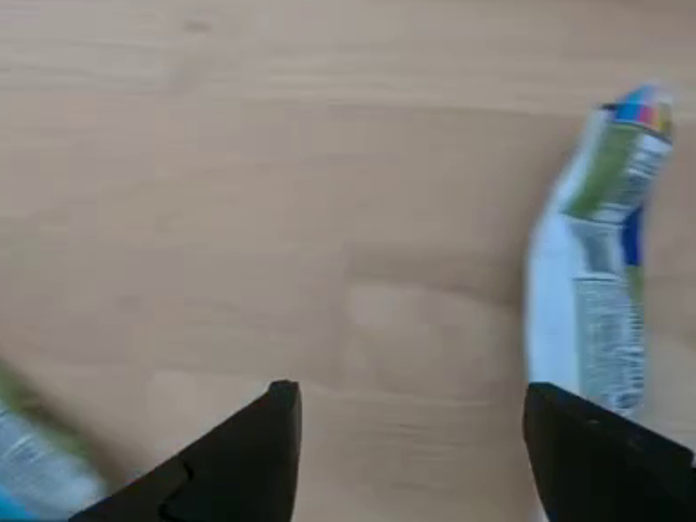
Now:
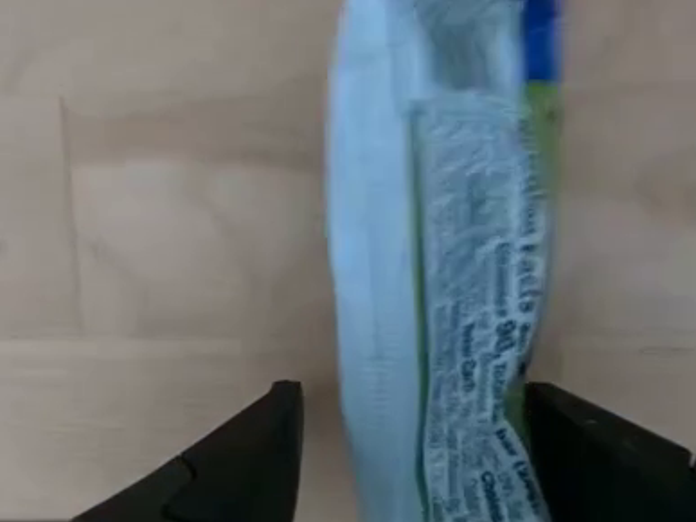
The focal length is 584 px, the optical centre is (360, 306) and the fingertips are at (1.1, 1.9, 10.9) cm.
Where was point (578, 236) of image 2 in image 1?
[656, 359]
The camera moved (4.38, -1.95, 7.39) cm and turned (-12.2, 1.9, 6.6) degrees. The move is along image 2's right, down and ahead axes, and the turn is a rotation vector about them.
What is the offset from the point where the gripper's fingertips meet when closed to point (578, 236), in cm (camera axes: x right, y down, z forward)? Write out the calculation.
Same point in image 1: (656, 359)
Lens distortion: small
Without the rotation = (656, 359) rotated by (12.2, -1.9, -6.6) degrees = (632, 201)
Shift in x = 632 - 578 = 54 px
Pixels from centre = 632 - 360 = 272 px
Depth = (focal length * move right - pixels from centre * move ahead) / shift = (584 * 4.38 - 272 * 7.39) / 54 = (2557.92 - 2010.08) / 54 = 547.84 / 54 = 10.1 cm
Right of the camera = (x - centre x) * depth / focal length = (578 - 360) * 10.1 / 584 = 3.8 cm
Down from the camera = (y - centre y) * depth / focal length = (236 - 306) * 10.1 / 584 = -1.2 cm
From the fingertips = (right, down, depth) - fingertips = (3.8, -1.2, 10.1) - (1.1, 1.9, 10.9) = (2.7, -3.1, -0.8) cm
If I closed now, would that point be between the fingertips? no
